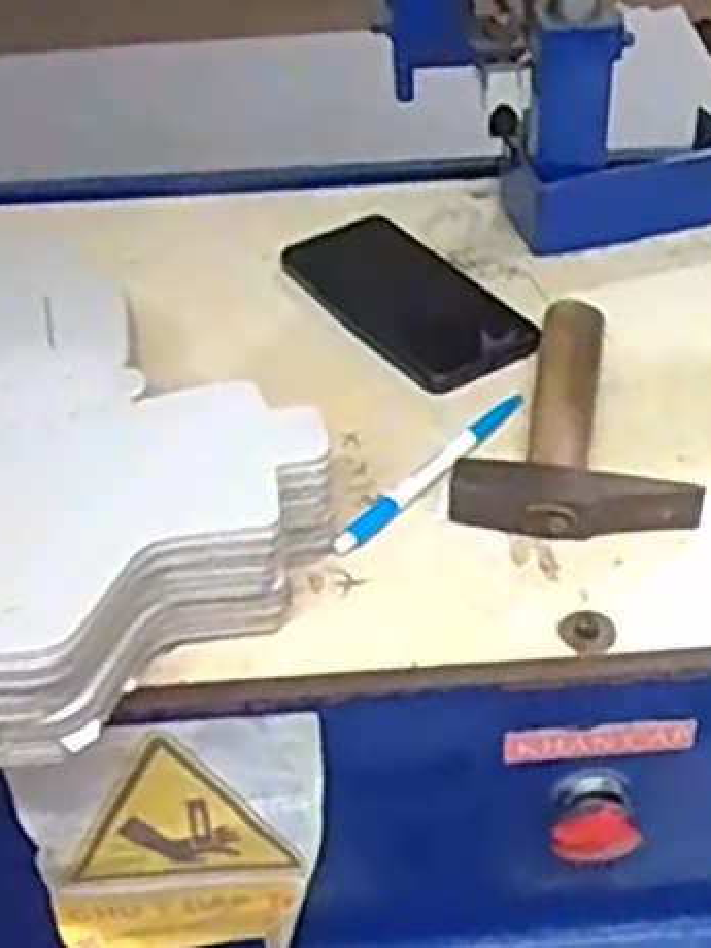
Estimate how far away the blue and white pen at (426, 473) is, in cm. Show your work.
Edges: (333, 551), (520, 393)
Actual size across the line of sight: about 11.7 cm
Apparent size = sqrt((520 - 333)^2 + (551 - 393)^2) = 245 px
Focal length: about 1290 px
Distance = focal length * actual size / apparent size = 1290 * 11.7 / 245 = 61.6 cm
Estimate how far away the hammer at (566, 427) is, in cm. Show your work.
Edges: (448, 489), (705, 489)
Actual size across the line of sight: about 12.6 cm
Apparent size = 705 - 448 = 257 px
Distance = focal length * actual size / apparent size = 1290 * 12.6 / 257 = 63.2 cm
